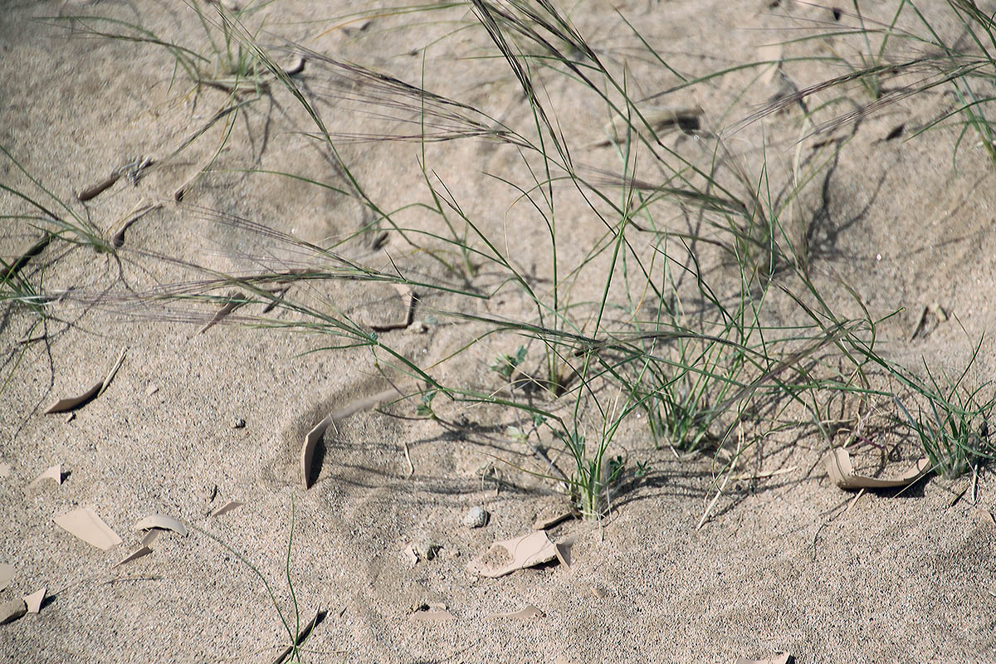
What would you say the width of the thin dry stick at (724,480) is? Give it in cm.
Edge to edge, the thin dry stick at (724,480) spans 0.3 centimetres.
